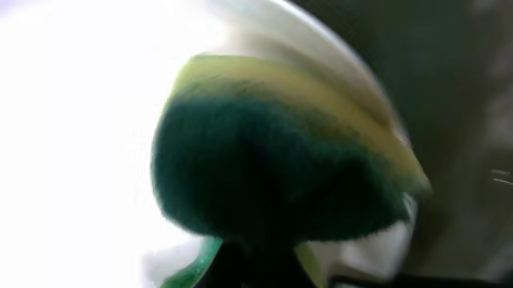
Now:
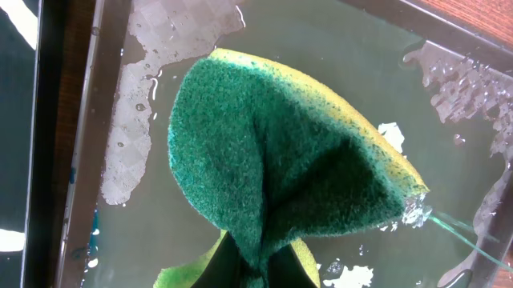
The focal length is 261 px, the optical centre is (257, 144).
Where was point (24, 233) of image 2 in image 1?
out of view
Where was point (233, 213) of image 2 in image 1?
moved
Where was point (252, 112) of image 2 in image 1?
moved
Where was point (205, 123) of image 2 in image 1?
moved
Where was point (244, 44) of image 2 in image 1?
out of view
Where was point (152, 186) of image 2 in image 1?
out of view
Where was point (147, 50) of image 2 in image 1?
out of view
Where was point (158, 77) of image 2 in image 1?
out of view
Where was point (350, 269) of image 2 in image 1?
out of view
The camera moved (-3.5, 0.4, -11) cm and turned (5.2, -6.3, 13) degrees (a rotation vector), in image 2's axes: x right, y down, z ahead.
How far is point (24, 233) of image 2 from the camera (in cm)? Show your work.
Same point in image 1: out of view, so can't triangulate
Estimated depth: about 15.7 cm
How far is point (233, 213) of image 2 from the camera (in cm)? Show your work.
Same point in image 1: it moved, so can't triangulate
Estimated depth: about 7.8 cm
